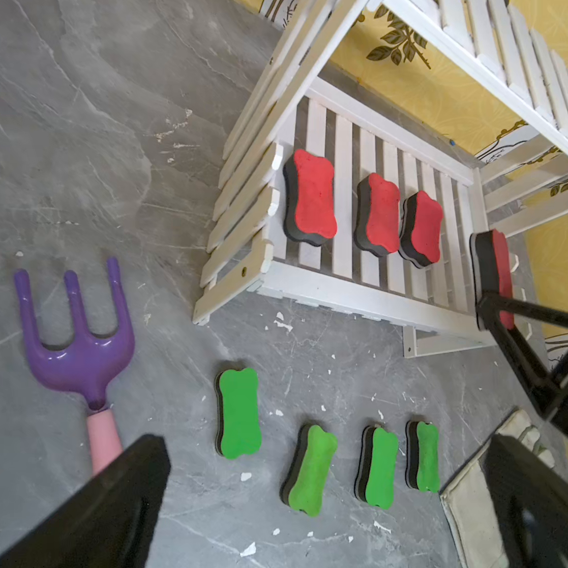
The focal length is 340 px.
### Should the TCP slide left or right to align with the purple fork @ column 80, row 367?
Left

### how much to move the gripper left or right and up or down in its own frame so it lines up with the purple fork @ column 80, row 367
Left: 19 cm, down: 10 cm

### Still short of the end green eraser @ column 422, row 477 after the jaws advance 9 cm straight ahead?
Yes

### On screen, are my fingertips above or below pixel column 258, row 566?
Above

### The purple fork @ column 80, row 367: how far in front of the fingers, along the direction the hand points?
14 cm

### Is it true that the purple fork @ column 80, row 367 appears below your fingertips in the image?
No

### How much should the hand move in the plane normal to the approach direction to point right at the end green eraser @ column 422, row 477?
Right: 12 cm, down: 31 cm

